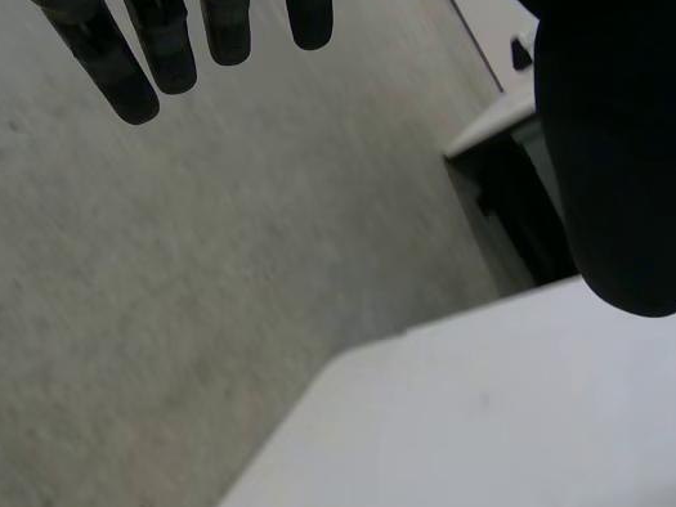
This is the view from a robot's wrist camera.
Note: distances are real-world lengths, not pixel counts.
(1) How long would a straight line from the spot at pixel (30, 180) to the spot at pixel (381, 28) be? Say it as you would aloud.
Solution: forty-eight inches
(2) I want to know how far the spot at pixel (155, 373) is from the spot at pixel (412, 494). Say it as you would aloud.
Solution: fifteen inches
(3) Give me the direct distance from the spot at pixel (471, 221) to the spot at pixel (416, 424). Say it as you would aloud.
Solution: forty-two inches
(4) Estimate the distance between the camera and the spot at pixel (412, 494). Say it as you would aloud.
Solution: twenty inches
(5) What's nearer the camera in this picture, the spot at pixel (381, 28) or the spot at pixel (416, 424)?
Solution: the spot at pixel (416, 424)
(6) Can you tell how much farther the camera is from the spot at pixel (471, 221) than from the spot at pixel (285, 261)? Say it as you would aloud.
Solution: twenty-five inches
